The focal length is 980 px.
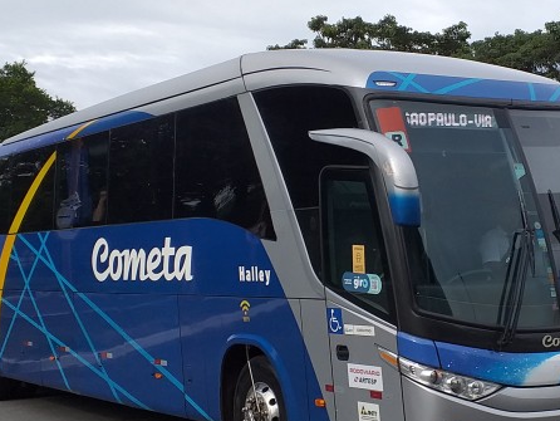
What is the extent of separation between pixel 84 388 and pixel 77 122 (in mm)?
3189

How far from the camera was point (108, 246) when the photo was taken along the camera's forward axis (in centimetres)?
1079

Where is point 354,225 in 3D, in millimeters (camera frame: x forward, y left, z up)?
(7135, -544, -110)

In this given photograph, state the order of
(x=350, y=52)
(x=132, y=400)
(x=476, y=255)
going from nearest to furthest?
(x=476, y=255)
(x=350, y=52)
(x=132, y=400)

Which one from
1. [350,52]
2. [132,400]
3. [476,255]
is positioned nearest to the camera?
[476,255]

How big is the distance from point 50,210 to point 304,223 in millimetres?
5590

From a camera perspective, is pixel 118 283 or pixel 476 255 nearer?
pixel 476 255

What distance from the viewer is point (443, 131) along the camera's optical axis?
707 cm

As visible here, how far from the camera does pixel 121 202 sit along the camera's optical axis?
34.6 ft

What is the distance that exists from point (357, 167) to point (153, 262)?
3426 mm

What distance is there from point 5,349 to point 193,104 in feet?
20.1

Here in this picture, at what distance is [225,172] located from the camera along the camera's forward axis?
8730mm

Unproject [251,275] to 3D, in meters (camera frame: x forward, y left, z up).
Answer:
(8.29, 0.24, -0.55)

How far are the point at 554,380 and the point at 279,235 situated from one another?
2.50 metres

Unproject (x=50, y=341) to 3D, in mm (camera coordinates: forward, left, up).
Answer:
(12359, 2857, -1629)

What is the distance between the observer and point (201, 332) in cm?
905

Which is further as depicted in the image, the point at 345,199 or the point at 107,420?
the point at 107,420

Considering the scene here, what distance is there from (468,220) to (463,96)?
108 centimetres

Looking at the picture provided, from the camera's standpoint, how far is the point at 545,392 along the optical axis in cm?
644

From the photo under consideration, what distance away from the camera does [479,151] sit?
7074 millimetres

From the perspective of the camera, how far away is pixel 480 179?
22.8ft

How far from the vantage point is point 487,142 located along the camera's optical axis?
23.4 feet
